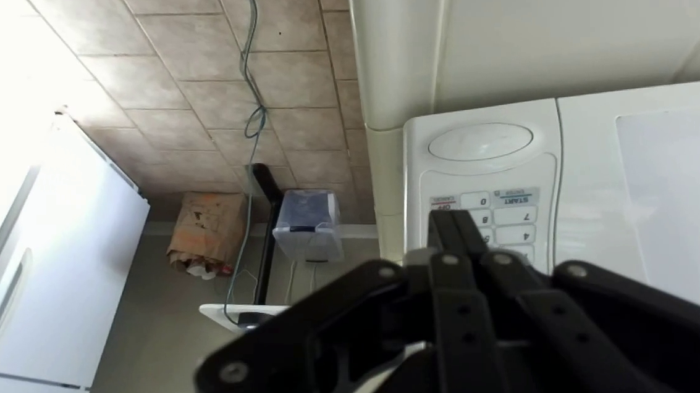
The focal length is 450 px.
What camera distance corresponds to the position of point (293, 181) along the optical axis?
2.322 m

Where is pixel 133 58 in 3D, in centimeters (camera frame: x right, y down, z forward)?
(-77.2, -49.6, 164.6)

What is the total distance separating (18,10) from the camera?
151.1cm

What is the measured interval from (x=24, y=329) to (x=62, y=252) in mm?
325

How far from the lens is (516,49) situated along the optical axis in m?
0.275

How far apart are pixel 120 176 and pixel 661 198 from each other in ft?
8.144

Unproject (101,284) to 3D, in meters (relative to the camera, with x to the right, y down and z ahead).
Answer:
(-1.184, 0.419, 2.215)

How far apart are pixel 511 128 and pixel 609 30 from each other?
0.077 m

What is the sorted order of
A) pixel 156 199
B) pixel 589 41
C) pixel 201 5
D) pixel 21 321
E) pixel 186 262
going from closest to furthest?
pixel 589 41
pixel 201 5
pixel 21 321
pixel 186 262
pixel 156 199

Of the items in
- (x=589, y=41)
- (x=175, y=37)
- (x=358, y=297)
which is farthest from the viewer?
(x=175, y=37)

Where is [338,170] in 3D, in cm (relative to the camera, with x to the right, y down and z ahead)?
(-5.6, -12.6, 219.8)

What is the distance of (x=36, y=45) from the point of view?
5.414 ft

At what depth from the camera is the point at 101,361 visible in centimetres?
239.6

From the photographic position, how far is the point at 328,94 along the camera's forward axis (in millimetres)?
1721

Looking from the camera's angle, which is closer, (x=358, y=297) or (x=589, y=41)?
(x=358, y=297)

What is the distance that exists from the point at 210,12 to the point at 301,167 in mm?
902

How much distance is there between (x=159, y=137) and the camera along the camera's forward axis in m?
2.092

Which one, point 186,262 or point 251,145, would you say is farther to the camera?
point 186,262

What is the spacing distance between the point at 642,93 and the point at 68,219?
7.323ft

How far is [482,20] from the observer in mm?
257

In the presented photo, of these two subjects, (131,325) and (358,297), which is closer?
(358,297)

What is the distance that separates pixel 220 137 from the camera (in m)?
2.045

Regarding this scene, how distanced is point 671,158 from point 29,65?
2089 millimetres
